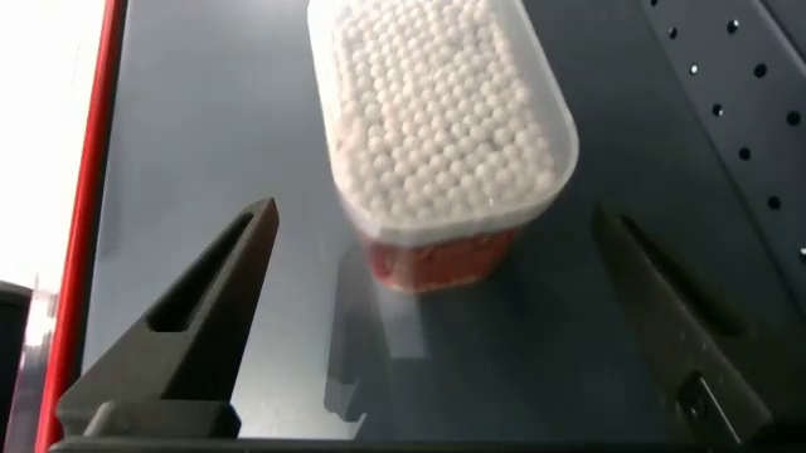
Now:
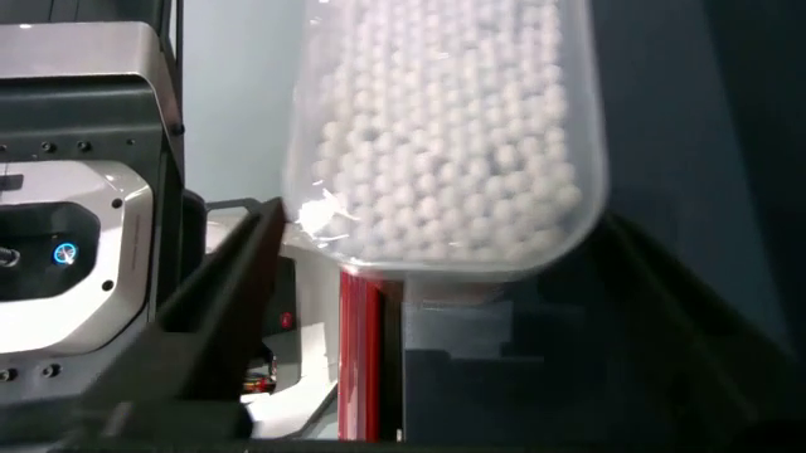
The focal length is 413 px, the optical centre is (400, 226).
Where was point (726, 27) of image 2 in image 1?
hidden
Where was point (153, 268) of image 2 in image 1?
out of view
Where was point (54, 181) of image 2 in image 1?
out of view
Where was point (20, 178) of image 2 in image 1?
out of view
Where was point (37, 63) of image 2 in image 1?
out of view
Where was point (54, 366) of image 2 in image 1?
out of view
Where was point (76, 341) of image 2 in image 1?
out of view
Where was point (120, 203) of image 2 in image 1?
out of view
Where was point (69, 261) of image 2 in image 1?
out of view
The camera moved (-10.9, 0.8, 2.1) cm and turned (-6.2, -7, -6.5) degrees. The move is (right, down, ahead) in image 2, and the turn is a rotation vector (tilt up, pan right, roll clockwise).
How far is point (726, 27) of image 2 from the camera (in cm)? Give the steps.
Same point in image 1: hidden, so can't triangulate
Estimated depth: about 17.0 cm
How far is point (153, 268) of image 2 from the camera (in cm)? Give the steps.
Same point in image 1: out of view, so can't triangulate
Estimated depth: about 29.7 cm
